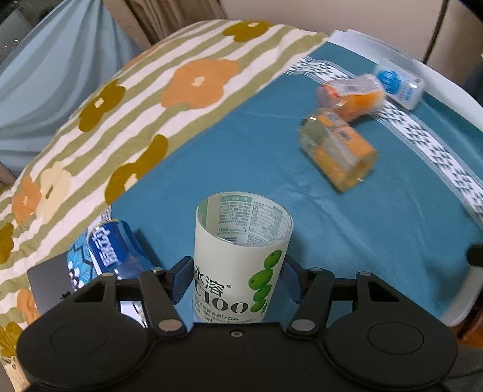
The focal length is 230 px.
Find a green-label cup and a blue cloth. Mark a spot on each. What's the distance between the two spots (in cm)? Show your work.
Green-label cup: pixel (244, 232), depth ≈ 15.3 cm
Blue cloth: pixel (401, 226), depth ≈ 20.6 cm
Difference in the image plane ≈ 18.3 cm
Depth difference = 20.6 - 15.3 = 5.3 cm
Straight-line distance = sqrt(difference in the image plane^2 + depth difference^2) = sqrt(18.3^2 + 5.3^2) = 19.1 cm
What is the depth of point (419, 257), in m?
0.187
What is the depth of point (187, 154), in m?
0.315
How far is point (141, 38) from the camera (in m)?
0.940
